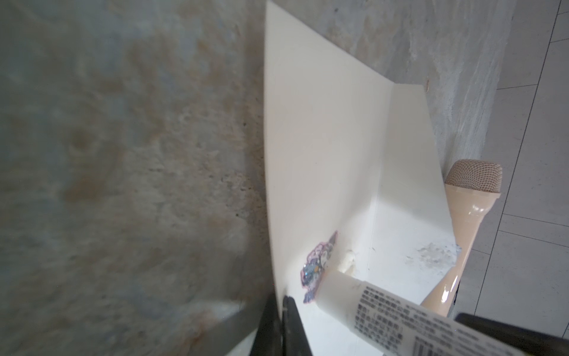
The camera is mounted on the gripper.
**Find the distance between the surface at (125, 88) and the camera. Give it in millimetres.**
The camera is separated from the surface at (125, 88) by 50 millimetres.

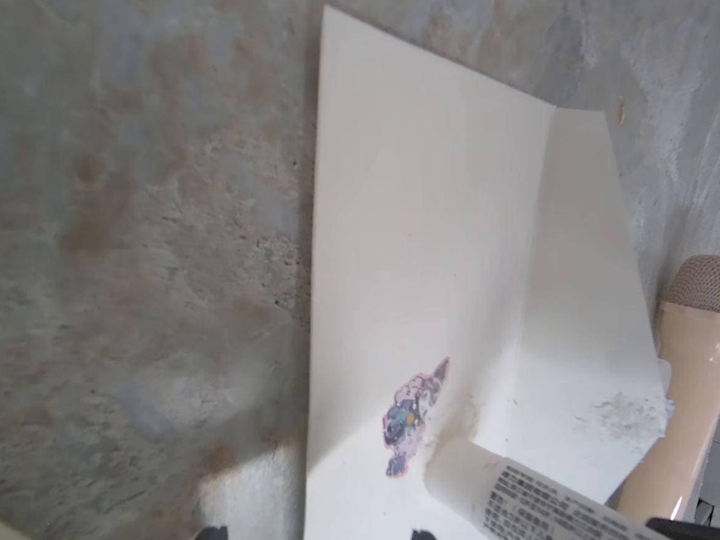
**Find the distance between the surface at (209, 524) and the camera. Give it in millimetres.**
The camera is separated from the surface at (209, 524) by 94 millimetres.

